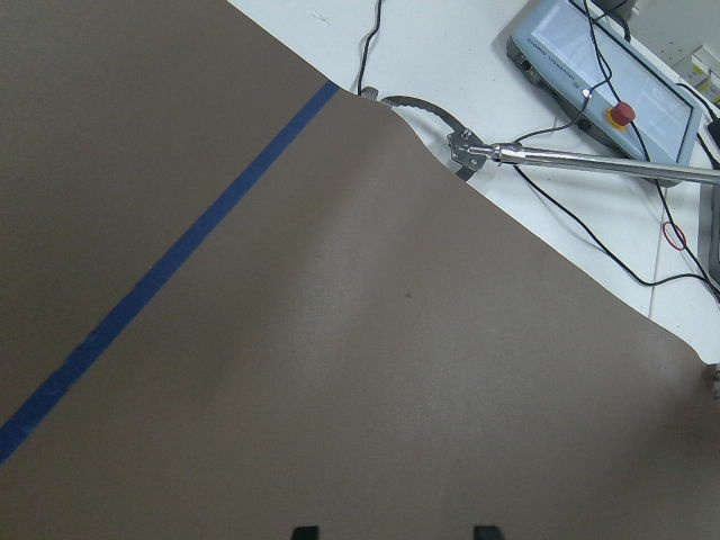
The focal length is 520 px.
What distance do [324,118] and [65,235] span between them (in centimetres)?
18.1

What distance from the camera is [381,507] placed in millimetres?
262

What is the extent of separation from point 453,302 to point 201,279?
0.517ft

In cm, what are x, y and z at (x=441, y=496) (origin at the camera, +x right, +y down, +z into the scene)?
(4.3, 11.8, 27.7)

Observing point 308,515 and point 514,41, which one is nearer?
point 308,515

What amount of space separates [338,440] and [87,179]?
7.35 inches

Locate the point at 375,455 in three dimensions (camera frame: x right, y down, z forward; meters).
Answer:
(0.008, 0.095, 0.272)

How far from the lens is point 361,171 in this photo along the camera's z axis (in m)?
0.352

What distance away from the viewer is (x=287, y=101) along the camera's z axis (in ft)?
1.152

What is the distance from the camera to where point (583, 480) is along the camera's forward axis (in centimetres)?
32.0

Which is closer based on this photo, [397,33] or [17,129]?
[17,129]

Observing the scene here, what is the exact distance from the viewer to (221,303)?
0.893 ft

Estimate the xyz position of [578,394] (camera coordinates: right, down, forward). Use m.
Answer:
(0.145, 0.081, 0.349)

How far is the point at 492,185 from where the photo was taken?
0.575 meters

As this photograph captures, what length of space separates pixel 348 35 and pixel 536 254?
0.347m

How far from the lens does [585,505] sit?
31.3 centimetres

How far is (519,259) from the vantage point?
14.93 inches

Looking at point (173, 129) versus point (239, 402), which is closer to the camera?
point (239, 402)

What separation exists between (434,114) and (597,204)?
0.794 ft

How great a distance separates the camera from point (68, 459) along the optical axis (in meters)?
0.216

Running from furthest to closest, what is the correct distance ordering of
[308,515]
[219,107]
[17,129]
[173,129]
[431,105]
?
[431,105], [219,107], [173,129], [17,129], [308,515]

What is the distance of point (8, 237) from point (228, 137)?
13.1cm

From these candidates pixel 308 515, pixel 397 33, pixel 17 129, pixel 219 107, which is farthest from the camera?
pixel 397 33
